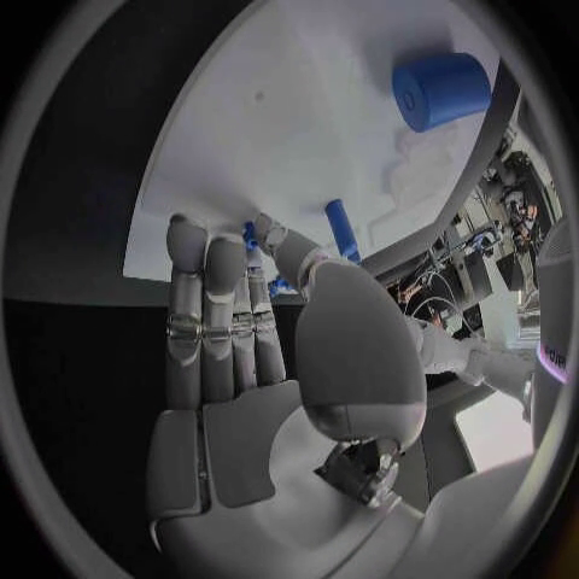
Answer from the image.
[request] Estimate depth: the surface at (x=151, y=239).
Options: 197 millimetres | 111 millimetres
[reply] 111 millimetres
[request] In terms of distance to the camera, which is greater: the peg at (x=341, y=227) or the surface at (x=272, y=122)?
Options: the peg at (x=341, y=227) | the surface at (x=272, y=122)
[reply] the peg at (x=341, y=227)
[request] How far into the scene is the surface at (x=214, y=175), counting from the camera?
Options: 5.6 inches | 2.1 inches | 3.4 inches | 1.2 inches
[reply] 3.4 inches
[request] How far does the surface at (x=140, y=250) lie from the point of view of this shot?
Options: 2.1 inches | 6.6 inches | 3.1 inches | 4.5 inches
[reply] 4.5 inches
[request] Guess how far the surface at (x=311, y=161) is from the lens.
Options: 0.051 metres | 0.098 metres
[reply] 0.098 metres
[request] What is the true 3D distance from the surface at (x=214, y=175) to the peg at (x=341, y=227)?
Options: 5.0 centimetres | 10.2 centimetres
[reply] 10.2 centimetres
